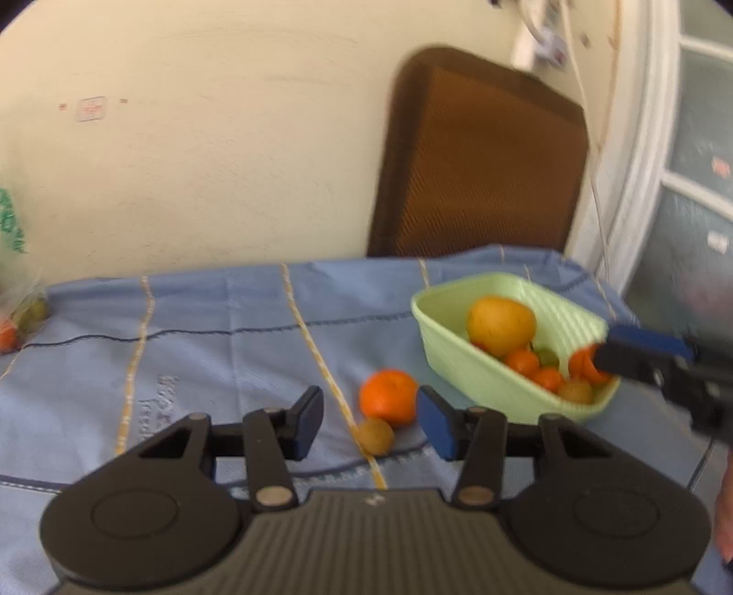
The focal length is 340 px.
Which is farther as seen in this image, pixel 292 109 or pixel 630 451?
pixel 292 109

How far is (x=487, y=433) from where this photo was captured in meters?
0.086

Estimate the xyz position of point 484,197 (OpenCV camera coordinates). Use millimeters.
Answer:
(145, -158, 420)

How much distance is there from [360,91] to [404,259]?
203mm

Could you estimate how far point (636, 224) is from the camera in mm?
449

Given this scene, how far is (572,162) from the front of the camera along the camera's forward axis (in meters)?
0.444

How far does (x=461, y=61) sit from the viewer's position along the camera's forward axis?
295mm

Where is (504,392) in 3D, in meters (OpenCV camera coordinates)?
(0.088, 0.053, 0.217)

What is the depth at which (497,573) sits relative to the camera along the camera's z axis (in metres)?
0.038

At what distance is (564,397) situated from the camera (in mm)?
208

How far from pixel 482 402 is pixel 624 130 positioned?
0.566 m

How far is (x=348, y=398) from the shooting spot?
0.239m

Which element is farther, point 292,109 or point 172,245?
point 172,245

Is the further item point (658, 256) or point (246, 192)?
point (658, 256)

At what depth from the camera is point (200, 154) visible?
11.24 inches

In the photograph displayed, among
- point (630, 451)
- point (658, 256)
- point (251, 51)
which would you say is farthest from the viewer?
point (658, 256)

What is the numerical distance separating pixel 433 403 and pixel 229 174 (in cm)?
31.2

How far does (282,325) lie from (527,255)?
383mm

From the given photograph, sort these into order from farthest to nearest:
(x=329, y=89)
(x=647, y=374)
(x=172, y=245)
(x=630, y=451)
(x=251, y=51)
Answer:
(x=172, y=245), (x=329, y=89), (x=251, y=51), (x=630, y=451), (x=647, y=374)

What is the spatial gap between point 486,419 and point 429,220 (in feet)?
1.147

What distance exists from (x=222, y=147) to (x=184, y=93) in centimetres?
7.5

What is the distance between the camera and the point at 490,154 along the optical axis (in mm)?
384

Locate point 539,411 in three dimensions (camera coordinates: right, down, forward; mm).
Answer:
(107, 62, 198)
